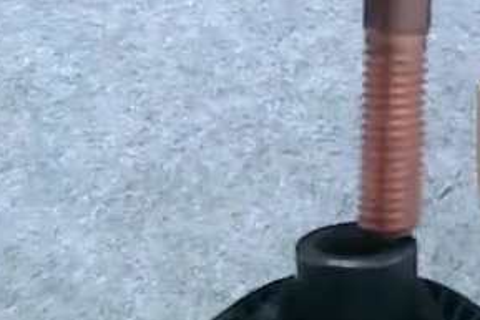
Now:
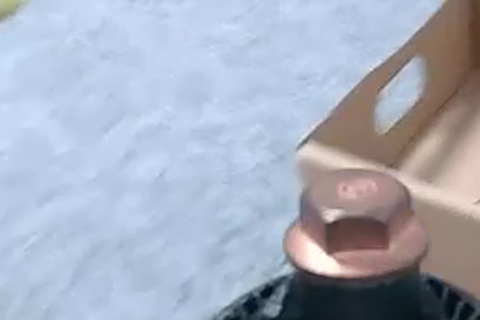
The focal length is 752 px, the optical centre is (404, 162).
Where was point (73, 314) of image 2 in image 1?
[238, 207]
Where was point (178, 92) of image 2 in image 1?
[355, 9]
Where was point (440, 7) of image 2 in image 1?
out of view
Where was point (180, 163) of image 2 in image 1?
[350, 79]
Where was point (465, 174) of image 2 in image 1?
out of view
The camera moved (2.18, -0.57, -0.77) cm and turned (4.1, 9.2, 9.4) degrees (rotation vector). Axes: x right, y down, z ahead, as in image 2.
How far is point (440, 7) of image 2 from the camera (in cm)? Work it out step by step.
In image 1: out of view, so can't triangulate
Depth by eye: about 38.1 cm
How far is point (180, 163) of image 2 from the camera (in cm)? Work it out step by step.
In image 1: (350, 79)
Lens distortion: small
Corrected for the turn = (350, 79) rotated by (-4.1, -9.2, -9.4) degrees = (218, 152)
Parallax in x = 218 - 180 = 38 px
Pixels from centre = 218 - 404 = -186 px
Depth = (focal length * move right - pixels from centre * move ahead) / parallax = (752 * 2.18 - (-186) * (-0.77)) / 38 = (1639.36 - 143.22) / 38 = 1496.14 / 38 = 39.4 cm
